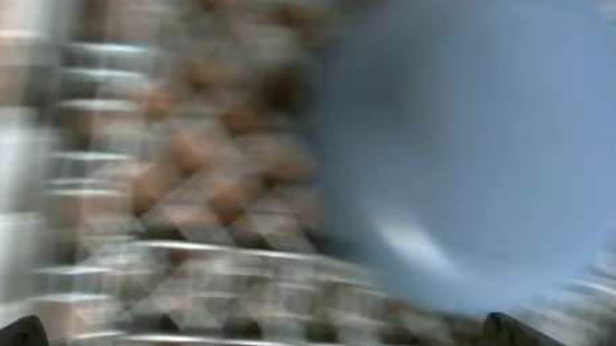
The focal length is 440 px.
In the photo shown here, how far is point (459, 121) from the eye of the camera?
0.709ft

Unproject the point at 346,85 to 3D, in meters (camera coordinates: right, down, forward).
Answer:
(0.018, -0.043, 0.222)

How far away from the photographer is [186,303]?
0.261 meters

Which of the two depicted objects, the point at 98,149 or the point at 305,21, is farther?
the point at 305,21

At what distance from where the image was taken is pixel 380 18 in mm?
223

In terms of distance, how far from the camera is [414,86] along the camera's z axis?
0.705 ft

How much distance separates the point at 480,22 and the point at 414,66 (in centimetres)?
3.6

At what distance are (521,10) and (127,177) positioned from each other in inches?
8.87

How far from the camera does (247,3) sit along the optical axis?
29.1 cm

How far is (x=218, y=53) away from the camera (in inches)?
11.17

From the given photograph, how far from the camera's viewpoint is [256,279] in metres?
0.273

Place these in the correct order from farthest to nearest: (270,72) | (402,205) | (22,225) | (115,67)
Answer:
(270,72) > (115,67) > (22,225) > (402,205)

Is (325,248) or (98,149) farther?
(325,248)

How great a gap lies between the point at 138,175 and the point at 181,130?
39 mm

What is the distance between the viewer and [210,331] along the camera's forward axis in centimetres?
26.4

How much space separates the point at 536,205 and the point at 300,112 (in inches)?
5.63

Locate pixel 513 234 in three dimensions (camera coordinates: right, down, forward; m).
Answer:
(0.098, 0.030, 0.225)

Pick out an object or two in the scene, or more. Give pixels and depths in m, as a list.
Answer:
- large blue dish (491, 126): 0.220 m
